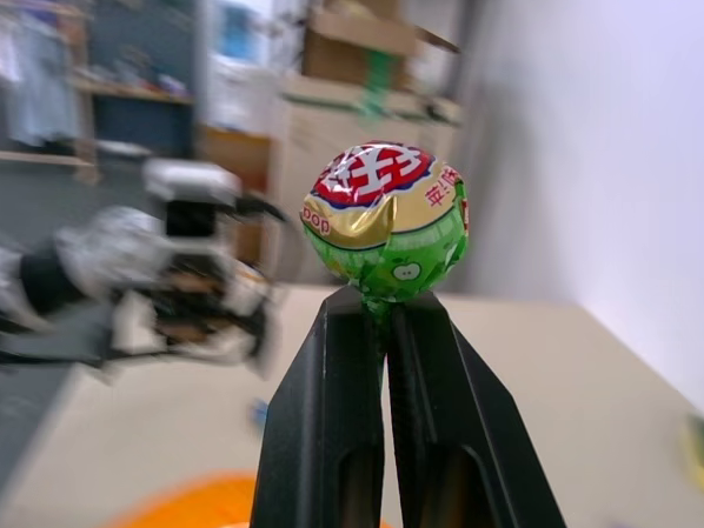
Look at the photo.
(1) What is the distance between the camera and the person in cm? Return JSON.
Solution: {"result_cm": null}
(2) I want to know how far the green-wrapped lollipop is from the camera. Answer in cm. Return JSON.
Solution: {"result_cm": 7.2}
